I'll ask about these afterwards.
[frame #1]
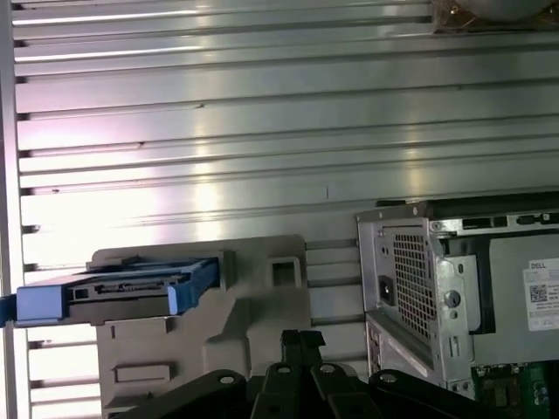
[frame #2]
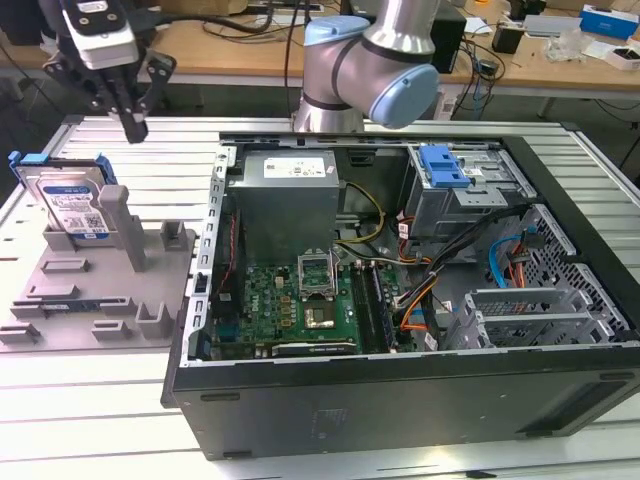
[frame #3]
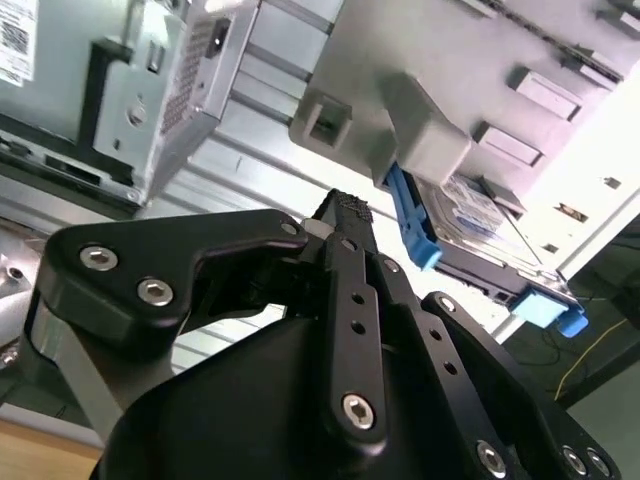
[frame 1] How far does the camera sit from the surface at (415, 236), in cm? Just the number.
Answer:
25.3
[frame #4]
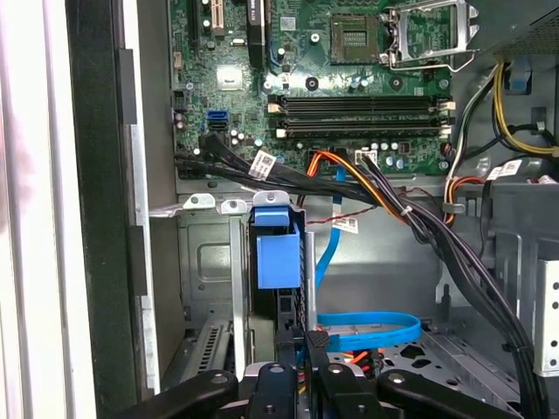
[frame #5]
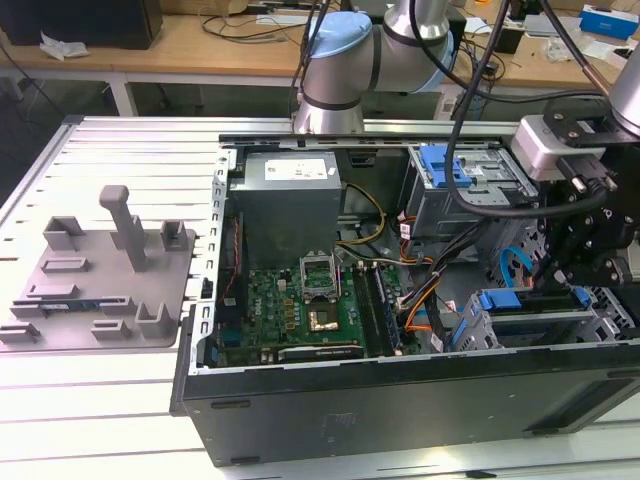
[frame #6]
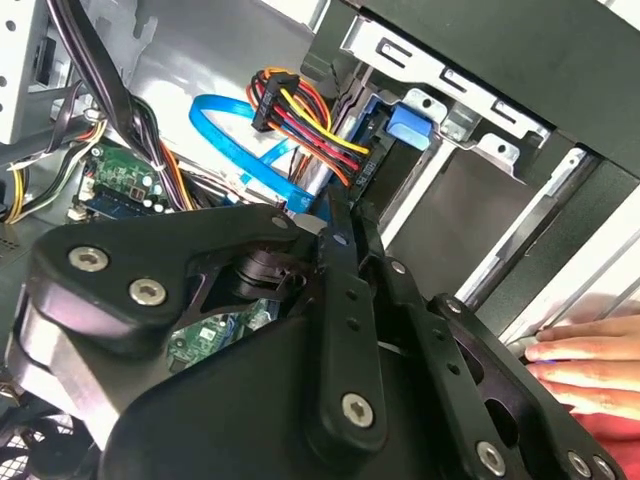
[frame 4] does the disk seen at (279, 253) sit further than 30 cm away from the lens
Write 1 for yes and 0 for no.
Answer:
0
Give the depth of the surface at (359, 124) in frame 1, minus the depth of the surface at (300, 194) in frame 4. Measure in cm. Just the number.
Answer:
11.8
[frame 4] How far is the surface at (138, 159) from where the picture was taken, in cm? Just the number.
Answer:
15.4
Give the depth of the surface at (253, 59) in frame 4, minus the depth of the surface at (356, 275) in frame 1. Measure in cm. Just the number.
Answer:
-10.3
